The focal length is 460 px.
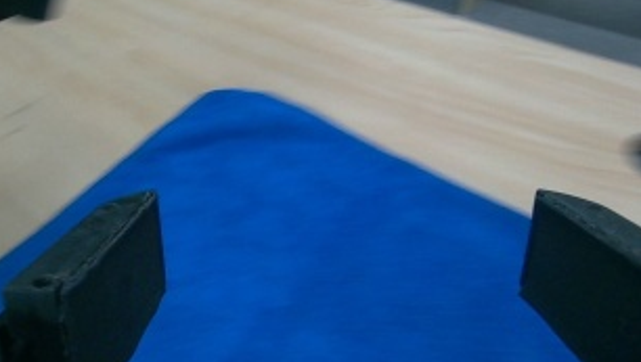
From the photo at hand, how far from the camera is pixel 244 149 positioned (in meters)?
0.294

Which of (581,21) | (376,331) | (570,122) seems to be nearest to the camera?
(376,331)

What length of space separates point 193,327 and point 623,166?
0.260 m

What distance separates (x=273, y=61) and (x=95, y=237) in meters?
0.308

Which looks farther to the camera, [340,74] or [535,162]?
[340,74]

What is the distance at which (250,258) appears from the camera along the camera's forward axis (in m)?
0.240

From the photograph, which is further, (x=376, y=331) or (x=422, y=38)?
(x=422, y=38)

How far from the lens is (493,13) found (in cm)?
148.2

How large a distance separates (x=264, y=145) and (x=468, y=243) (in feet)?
0.450

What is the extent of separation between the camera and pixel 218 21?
1.341 ft

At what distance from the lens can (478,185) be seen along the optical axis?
0.270 m

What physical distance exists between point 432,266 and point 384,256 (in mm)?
25

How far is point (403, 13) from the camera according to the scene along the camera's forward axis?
402 mm

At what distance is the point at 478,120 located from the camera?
1.007 ft

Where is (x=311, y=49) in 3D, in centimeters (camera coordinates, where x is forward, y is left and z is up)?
(37.3, 0.8, 10.8)

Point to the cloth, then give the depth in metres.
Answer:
[323, 279], 0.232 metres

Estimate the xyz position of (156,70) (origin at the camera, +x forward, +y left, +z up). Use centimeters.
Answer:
(36.5, 13.4, 9.0)

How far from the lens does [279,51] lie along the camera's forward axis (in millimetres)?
373
